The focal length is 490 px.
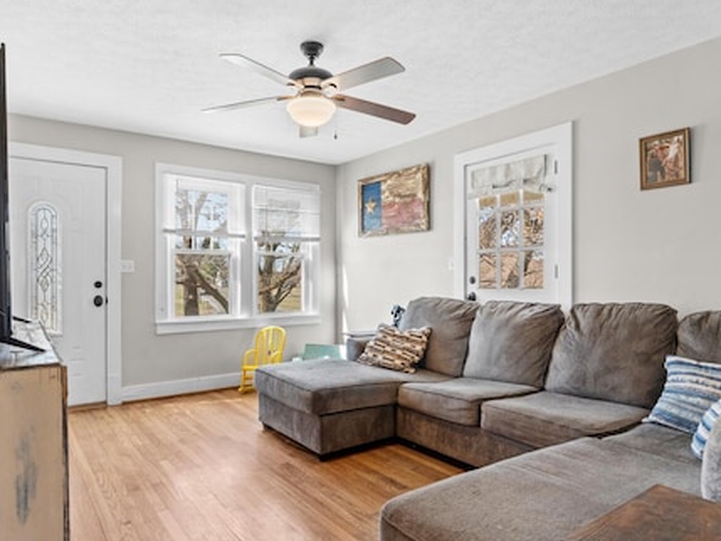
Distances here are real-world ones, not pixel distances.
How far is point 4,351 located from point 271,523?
1.40 metres

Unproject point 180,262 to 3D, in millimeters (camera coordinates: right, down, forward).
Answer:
(-1698, -67, 4594)

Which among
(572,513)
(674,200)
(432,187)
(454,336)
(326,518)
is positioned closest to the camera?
(572,513)

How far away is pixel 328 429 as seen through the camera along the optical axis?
294 cm

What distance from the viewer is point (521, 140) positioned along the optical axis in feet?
12.2

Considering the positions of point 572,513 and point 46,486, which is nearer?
point 46,486

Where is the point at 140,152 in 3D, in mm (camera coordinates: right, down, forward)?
(-1957, -1045, 4343)

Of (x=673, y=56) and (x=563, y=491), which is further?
(x=673, y=56)

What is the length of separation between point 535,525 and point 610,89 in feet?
9.41

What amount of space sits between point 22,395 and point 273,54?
2.32m

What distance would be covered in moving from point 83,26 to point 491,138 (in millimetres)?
2837

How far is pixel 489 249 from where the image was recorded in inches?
156

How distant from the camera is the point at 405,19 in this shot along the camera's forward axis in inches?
97.6

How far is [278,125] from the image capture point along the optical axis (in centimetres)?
408

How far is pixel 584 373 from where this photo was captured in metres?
2.84

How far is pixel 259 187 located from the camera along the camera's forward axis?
16.5 ft

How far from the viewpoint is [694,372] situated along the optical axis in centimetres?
228

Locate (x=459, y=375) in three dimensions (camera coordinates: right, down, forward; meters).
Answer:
(0.70, 0.75, 3.52)

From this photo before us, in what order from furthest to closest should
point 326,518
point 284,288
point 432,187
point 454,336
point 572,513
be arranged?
1. point 284,288
2. point 432,187
3. point 454,336
4. point 326,518
5. point 572,513

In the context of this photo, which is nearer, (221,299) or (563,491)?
(563,491)

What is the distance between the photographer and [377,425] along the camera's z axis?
10.4ft

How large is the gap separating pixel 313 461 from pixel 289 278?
8.68 feet

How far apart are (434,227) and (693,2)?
2.38 metres
